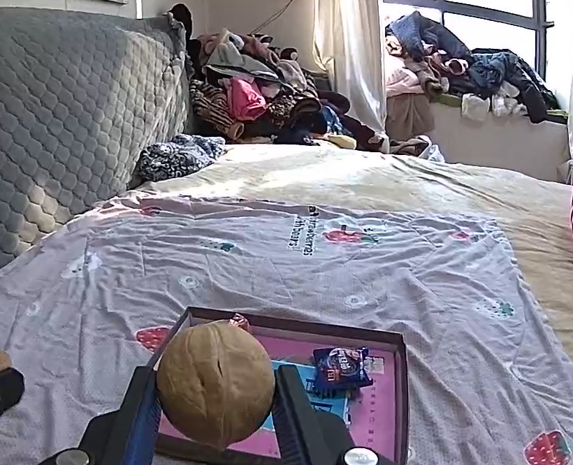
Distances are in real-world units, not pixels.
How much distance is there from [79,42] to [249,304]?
0.999 metres

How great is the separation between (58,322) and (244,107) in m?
1.416

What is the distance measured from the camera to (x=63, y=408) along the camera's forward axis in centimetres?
42.1

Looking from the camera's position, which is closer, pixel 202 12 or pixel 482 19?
pixel 202 12

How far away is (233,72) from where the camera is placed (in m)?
1.954

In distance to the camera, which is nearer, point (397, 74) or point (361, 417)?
point (361, 417)

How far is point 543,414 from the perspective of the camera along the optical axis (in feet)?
1.420

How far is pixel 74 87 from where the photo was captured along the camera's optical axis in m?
1.057

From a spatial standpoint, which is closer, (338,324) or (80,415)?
(80,415)

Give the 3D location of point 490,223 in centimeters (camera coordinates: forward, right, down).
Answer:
(100.9, 52.2, -3.2)

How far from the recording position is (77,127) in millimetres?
1070

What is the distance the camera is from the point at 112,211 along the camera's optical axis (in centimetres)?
96.8

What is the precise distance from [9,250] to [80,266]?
0.236 meters

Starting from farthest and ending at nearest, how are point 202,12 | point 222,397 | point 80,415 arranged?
point 202,12
point 80,415
point 222,397

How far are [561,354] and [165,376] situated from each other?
646mm

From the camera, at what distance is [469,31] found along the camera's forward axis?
2985 mm

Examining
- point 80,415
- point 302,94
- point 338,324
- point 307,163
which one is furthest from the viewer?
point 302,94

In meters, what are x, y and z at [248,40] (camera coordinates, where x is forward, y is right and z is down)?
(2.130, -0.172, -1.031)

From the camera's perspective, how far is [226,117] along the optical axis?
1842 millimetres

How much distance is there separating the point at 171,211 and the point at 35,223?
0.336 metres

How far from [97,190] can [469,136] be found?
2.426 metres

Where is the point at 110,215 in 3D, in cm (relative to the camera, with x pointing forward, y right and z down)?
(94.8, -40.9, -4.4)

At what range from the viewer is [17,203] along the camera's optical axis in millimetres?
837
